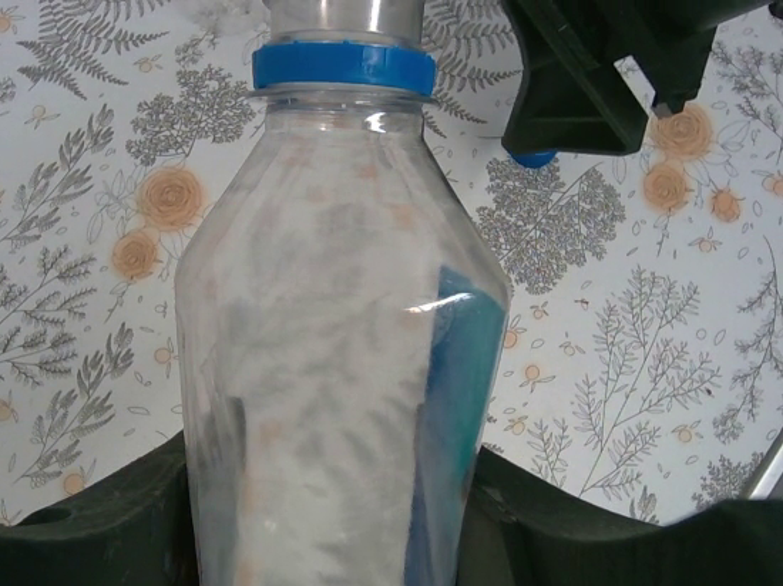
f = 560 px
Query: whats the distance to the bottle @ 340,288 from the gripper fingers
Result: approx 77 millimetres
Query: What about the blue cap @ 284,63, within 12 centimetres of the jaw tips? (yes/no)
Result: Yes.
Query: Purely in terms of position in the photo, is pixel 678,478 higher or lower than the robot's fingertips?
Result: Lower.
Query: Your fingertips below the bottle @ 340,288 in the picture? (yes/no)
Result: Yes.
